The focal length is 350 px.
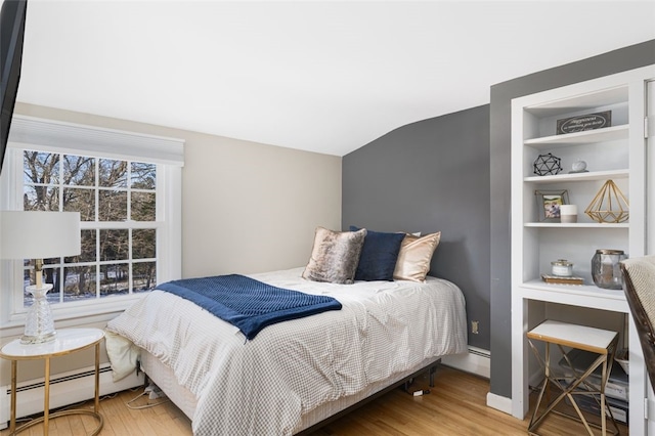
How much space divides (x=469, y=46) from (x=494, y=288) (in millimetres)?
1552

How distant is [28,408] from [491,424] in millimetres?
2853

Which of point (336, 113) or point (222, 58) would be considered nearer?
point (222, 58)

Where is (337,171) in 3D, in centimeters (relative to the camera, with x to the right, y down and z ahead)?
(11, -54, 405)

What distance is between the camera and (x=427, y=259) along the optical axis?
2.85 metres

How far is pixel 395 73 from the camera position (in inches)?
90.6

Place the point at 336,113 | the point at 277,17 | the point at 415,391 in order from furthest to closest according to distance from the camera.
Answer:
the point at 336,113
the point at 415,391
the point at 277,17

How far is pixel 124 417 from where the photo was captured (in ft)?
7.14

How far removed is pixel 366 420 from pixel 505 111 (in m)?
2.20

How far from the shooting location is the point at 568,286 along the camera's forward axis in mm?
2127

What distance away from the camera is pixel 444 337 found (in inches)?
102

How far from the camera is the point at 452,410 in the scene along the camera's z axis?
229cm

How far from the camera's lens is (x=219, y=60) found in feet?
6.92

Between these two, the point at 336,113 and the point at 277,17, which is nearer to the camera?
the point at 277,17

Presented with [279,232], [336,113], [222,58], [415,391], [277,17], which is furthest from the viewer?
[279,232]

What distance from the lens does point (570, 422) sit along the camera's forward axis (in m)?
2.13

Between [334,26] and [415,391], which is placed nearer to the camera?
[334,26]

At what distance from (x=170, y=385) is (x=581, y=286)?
2.56 m

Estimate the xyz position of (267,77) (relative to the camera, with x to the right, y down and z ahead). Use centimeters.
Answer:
(-40, -94, 233)

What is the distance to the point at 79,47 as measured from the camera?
1893mm

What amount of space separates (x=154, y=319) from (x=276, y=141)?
6.29 ft

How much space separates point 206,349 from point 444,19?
6.63 feet

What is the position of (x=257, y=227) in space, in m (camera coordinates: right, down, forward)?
(-0.67, 0.09, 3.37)
